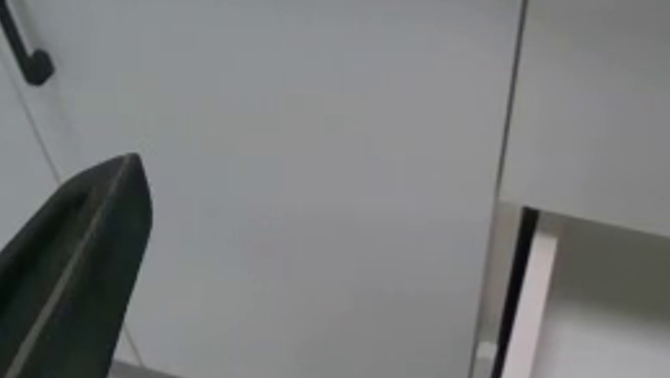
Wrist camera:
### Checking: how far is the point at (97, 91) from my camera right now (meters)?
0.68

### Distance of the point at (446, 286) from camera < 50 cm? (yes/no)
No

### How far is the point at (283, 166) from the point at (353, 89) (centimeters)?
12

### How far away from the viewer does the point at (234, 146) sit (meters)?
0.68

